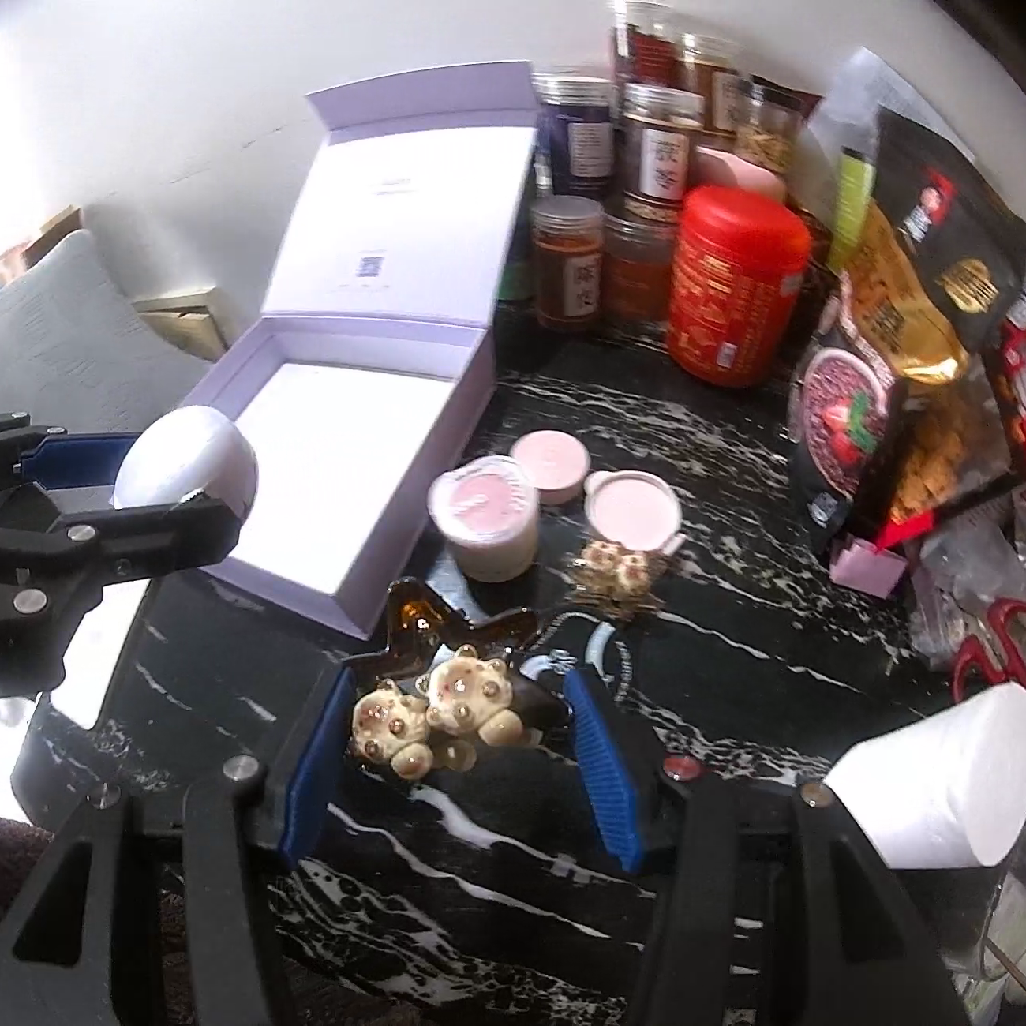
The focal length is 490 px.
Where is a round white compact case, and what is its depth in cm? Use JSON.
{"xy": [482, 503], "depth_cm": 25.1}
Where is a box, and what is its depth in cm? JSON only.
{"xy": [359, 386], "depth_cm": 39.7}
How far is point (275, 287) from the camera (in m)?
0.38
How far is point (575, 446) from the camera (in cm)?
31.0
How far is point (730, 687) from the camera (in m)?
0.24
